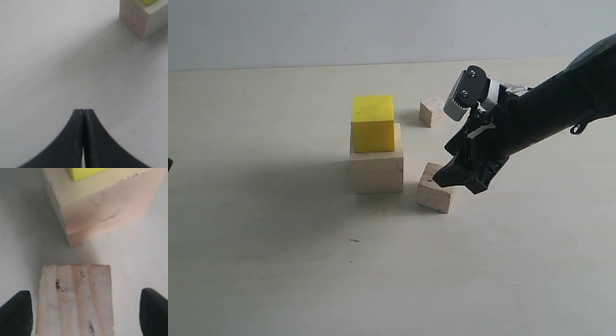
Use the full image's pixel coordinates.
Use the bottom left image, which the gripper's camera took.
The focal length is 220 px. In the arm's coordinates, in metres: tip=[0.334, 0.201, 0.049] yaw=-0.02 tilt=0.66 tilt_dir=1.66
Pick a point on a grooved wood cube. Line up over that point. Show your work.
Grooved wood cube: at (75, 303)
Spot straight below the gripper: (87, 306)
Gap right in the picture ≈ -0.008 m
Gap up in the picture ≈ 0.002 m
Picture right, in the arm's axes = (cos(yaw), sin(yaw)) = (cos(-0.02), sin(-0.02)) = (1.000, -0.020)
Picture up, in the arm's axes = (-sin(yaw), cos(yaw)) = (0.020, 1.000)
Move = gap right × picture right + gap up × picture up = -0.008 × (1.000, -0.020) + 0.002 × (0.020, 1.000) = (-0.008, 0.002) m
New position = tip + move = (0.334, 0.201) + (-0.008, 0.002) = (0.326, 0.203) m
Length of the move = √((-0.008)² + 0.002²) = 0.008 m
Lined up to begin with (within 0.02 m)? 0.008 < 0.02, so yes
